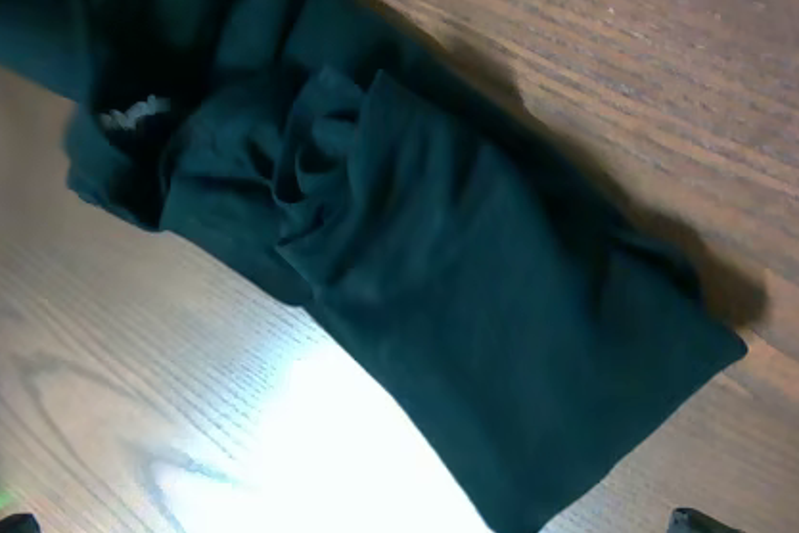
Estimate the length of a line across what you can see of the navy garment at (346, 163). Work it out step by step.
True span ≈ 13.8 cm
Opposite edges: (251, 281), (432, 58)
Apparent span = sqrt((432 - 251)^2 + (281 - 58)^2) = 287 px
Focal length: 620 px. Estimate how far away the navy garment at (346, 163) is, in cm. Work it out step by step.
Depth = focal length * true span / apparent span = 620 * 13.8 / 287 = 29.8 cm
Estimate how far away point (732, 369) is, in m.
0.267
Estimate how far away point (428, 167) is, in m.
0.261
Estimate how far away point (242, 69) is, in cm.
31.7
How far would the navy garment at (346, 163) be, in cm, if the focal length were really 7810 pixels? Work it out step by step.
Depth = focal length * true span / apparent span = 7810 * 13.8 / 287 = 375.5 cm
